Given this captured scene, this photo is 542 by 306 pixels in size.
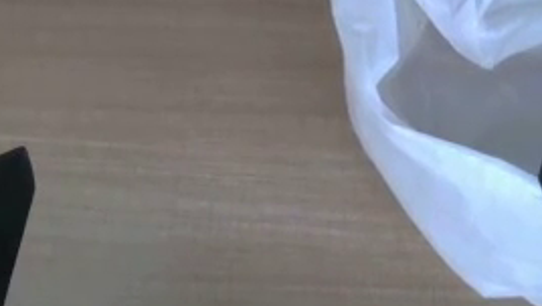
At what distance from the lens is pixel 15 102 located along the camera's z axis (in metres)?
0.452

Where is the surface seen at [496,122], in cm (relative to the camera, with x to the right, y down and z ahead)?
(15.2, -2.0, 47.4)

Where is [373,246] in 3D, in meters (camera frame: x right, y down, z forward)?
(0.059, 0.057, 0.406)

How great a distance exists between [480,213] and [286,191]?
0.133 meters

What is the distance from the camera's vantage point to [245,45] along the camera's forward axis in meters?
0.501

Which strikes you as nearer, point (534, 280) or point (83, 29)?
point (534, 280)

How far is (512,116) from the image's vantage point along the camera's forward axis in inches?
18.82

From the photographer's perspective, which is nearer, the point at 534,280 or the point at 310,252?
the point at 534,280

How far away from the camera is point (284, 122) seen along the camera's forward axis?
1.510 ft

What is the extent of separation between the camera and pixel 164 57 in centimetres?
48.8

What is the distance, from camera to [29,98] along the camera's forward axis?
45.5 centimetres

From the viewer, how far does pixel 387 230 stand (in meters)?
0.414

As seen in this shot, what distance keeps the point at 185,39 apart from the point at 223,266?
0.191 m

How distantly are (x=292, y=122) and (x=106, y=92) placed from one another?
0.433 ft

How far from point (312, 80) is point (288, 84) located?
18 millimetres

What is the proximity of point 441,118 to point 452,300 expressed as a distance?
0.453ft

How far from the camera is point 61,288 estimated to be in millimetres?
371

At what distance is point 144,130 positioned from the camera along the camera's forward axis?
1.463ft

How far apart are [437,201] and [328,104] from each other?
5.85 inches

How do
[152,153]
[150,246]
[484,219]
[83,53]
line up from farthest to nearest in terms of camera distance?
[83,53] > [152,153] > [150,246] > [484,219]

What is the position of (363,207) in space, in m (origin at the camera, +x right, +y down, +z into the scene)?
(0.055, 0.035, 0.423)

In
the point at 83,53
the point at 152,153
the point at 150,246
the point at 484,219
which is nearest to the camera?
the point at 484,219

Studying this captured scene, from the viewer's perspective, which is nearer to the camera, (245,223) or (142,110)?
(245,223)
